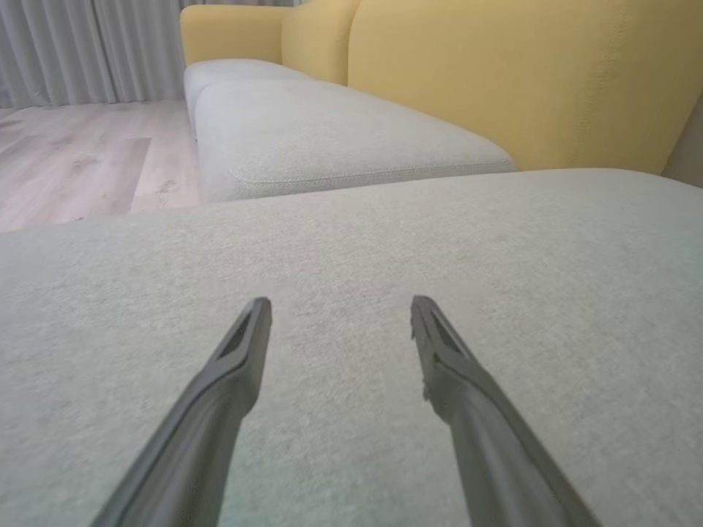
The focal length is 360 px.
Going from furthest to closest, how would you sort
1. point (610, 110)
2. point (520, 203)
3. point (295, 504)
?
point (610, 110) → point (520, 203) → point (295, 504)

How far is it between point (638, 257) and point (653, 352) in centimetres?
11.1

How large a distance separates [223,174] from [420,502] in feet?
1.818

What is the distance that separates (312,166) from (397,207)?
266 millimetres

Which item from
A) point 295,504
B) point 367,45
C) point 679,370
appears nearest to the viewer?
point 295,504

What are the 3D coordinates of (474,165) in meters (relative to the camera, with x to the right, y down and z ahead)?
(0.218, -0.172, 0.645)

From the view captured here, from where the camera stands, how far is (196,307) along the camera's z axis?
193mm

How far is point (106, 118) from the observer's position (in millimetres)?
2387

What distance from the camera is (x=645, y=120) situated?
25.31 inches

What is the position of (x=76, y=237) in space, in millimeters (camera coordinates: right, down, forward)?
(-218, -21, 273)

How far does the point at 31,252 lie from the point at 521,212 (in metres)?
0.393

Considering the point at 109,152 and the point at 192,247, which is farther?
the point at 109,152

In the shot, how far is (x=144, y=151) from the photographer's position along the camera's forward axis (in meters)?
1.748

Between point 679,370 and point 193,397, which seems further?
point 679,370

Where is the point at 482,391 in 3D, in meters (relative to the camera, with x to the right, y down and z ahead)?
(0.027, 0.026, 0.073)

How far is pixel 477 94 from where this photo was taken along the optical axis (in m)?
0.816

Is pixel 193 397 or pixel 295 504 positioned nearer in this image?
pixel 193 397

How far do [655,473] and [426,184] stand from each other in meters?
0.317

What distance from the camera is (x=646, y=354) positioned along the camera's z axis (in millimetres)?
183

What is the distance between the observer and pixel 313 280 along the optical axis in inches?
8.59

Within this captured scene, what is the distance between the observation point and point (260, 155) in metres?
0.568

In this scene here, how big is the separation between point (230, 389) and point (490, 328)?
0.153 metres

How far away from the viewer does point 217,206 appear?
0.339 metres
